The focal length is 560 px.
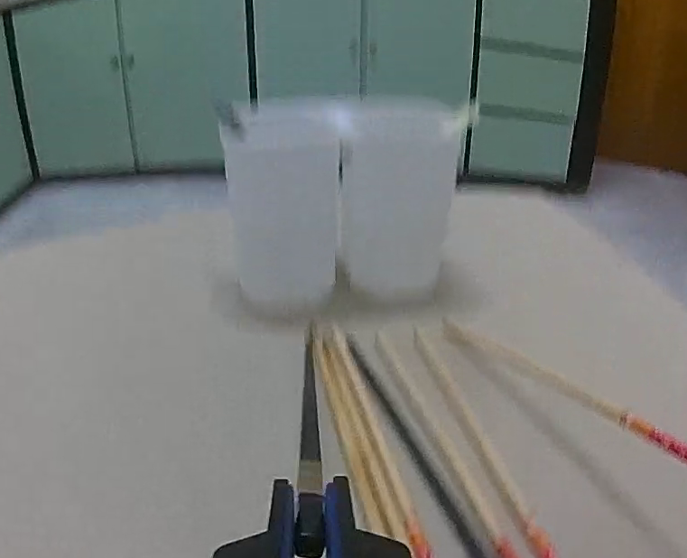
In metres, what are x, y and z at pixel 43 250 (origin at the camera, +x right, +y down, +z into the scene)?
(-0.268, -0.032, 0.448)

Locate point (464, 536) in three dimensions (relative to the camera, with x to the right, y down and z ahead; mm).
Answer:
(56, 113, 224)

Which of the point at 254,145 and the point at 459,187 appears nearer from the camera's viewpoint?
the point at 254,145

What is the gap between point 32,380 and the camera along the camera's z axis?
306mm

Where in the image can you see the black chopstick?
[310,423]

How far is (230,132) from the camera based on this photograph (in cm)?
32.5

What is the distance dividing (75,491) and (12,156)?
200.4cm

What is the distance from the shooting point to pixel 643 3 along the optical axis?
194.7 centimetres

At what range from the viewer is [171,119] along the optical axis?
1861 mm

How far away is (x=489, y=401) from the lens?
30.2 centimetres

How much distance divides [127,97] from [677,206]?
7.102ft

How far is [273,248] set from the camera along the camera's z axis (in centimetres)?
35.1

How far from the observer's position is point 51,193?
192.6cm

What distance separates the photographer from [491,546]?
0.725 ft

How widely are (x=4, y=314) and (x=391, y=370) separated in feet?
0.96

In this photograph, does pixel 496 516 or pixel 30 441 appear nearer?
pixel 496 516

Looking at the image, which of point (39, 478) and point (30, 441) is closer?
point (39, 478)

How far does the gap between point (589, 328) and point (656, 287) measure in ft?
0.36
